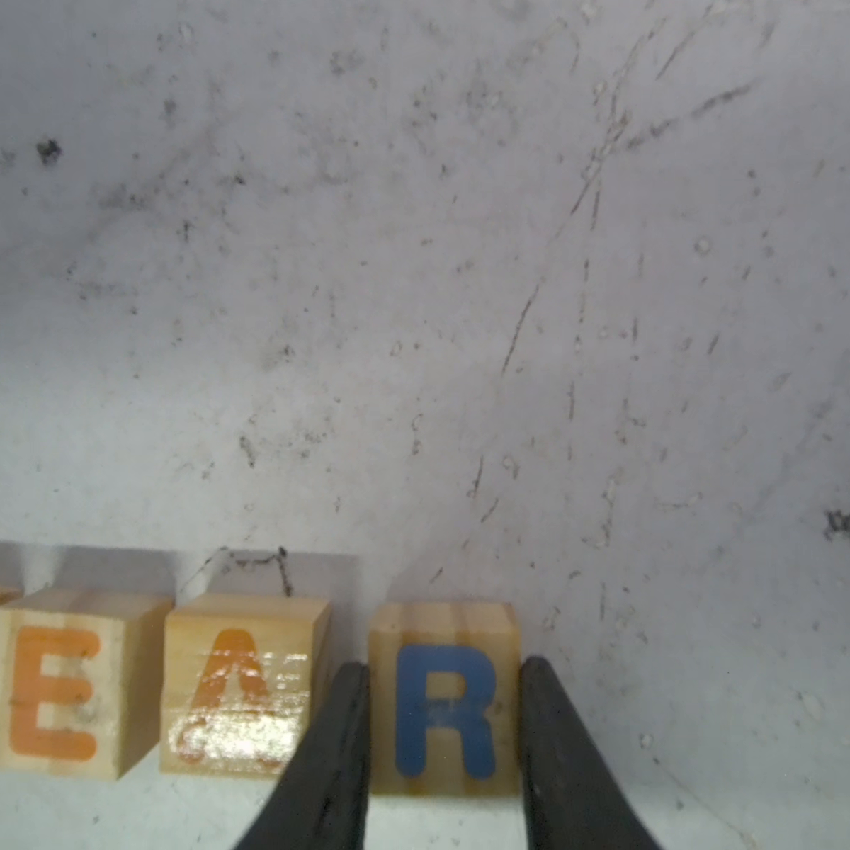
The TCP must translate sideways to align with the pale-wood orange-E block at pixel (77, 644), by 74 millimeters left.
